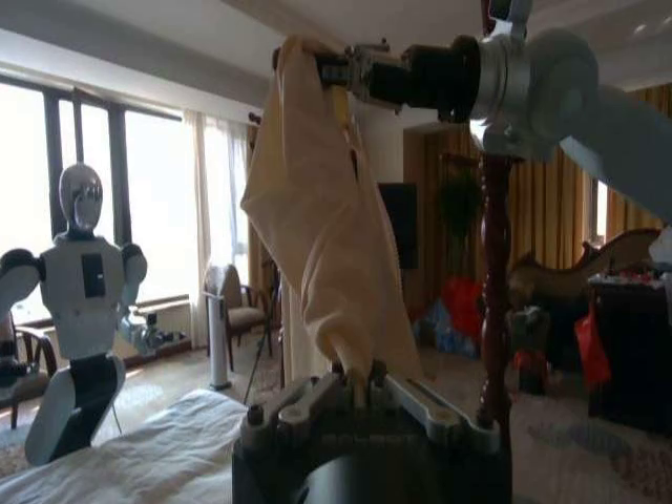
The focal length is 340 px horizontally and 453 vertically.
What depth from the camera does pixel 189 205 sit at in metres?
4.595

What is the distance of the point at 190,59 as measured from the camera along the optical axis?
131.90 inches

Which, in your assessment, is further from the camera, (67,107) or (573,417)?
(67,107)

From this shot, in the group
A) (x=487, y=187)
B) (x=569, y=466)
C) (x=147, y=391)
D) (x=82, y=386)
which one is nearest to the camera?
(x=487, y=187)

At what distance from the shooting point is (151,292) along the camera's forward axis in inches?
168.54

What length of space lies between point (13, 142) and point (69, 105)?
0.591 m

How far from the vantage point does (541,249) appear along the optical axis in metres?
4.517

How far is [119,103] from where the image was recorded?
4.031 metres

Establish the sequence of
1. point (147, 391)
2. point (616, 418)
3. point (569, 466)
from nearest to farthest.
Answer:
point (569, 466)
point (616, 418)
point (147, 391)

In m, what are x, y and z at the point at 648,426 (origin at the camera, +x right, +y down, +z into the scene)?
(2.272, 0.947, 2.509)

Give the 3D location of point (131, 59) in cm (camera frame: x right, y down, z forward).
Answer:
(-182.5, -128.7, 295.5)

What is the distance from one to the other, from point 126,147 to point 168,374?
6.983ft

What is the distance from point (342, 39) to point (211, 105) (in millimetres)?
1609

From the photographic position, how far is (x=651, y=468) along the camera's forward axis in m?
2.130

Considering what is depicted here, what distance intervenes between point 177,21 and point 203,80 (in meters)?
0.638

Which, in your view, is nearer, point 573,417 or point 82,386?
point 82,386

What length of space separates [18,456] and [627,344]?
446.4 centimetres

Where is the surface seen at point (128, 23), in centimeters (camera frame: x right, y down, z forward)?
(-178.8, -146.8, 285.2)

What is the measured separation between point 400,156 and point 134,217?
11.909 feet

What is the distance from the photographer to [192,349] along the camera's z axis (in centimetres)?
445.8

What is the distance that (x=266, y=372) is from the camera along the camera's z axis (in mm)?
3892

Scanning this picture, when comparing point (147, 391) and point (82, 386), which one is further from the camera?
point (147, 391)

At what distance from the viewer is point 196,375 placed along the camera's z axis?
12.057ft
